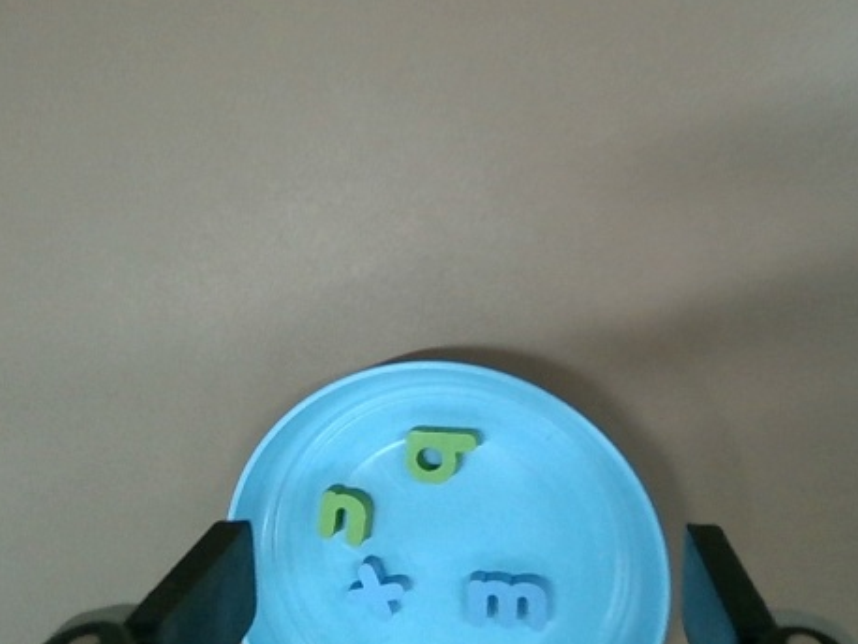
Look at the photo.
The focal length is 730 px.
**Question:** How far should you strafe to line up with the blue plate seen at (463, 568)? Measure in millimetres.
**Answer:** 14 mm to the left

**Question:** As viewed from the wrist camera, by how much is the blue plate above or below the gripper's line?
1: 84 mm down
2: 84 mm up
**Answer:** 1

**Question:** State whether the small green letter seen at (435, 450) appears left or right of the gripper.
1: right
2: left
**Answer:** 2

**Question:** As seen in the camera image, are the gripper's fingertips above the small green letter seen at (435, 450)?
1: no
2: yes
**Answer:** 1

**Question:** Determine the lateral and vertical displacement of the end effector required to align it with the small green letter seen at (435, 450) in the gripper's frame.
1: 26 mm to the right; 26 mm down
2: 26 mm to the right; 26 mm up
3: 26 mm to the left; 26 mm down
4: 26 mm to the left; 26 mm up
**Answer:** 3

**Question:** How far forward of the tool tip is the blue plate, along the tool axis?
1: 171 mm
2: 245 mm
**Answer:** 1

